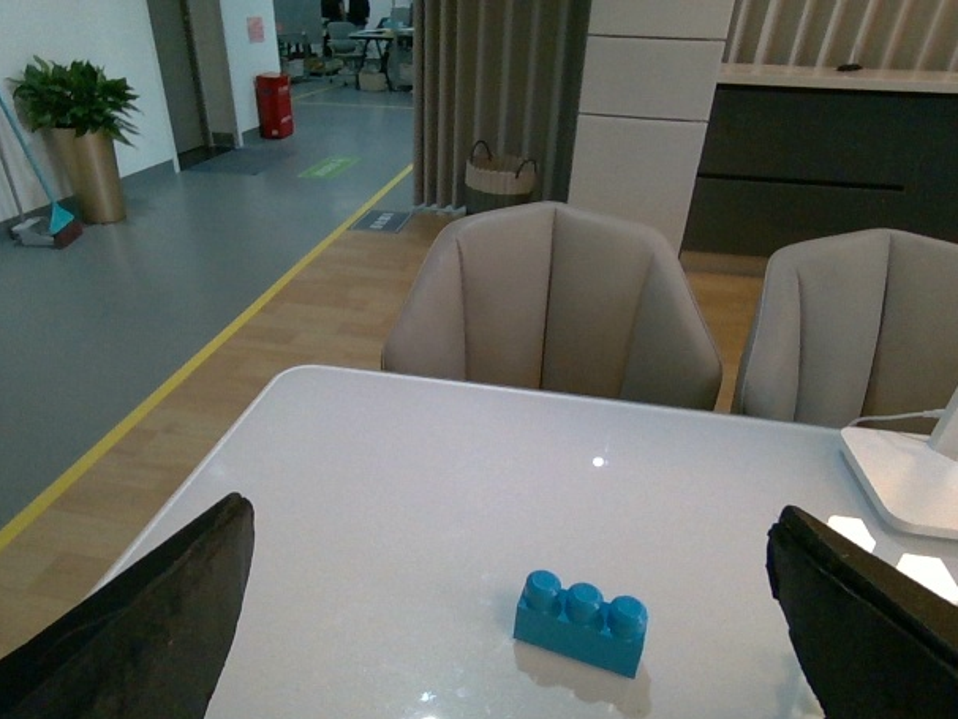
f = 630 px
distance from fingertips to the blue brick at column 582, row 621, in metres?
=> 0.385 m.
